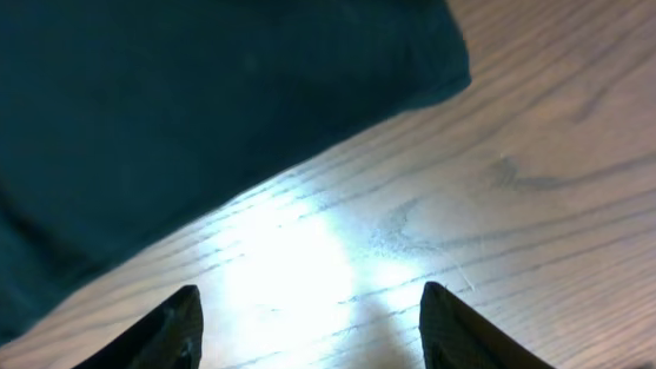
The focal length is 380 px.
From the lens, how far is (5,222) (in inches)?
8.62

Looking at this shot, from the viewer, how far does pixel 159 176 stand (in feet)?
0.711

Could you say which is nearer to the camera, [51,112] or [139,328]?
[139,328]

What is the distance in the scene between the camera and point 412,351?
27.4 centimetres

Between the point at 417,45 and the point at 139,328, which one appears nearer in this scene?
the point at 139,328

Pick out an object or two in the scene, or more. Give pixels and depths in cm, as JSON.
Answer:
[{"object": "black fabric", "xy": [171, 83], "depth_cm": 20.0}]

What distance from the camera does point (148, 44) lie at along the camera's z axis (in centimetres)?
19.3

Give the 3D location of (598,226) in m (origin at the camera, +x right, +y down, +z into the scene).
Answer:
(0.171, 0.027, 0.250)

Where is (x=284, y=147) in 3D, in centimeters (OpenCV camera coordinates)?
(-2.5, -2.1, 21.6)

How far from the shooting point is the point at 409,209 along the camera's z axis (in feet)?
0.775

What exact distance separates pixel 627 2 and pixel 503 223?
0.440 feet

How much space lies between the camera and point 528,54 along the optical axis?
0.209m

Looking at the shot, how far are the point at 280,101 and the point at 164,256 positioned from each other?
0.400ft

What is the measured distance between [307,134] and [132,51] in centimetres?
10.3

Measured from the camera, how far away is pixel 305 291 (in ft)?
0.825

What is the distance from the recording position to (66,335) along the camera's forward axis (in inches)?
9.86

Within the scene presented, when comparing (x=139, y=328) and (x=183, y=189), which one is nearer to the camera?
(x=139, y=328)
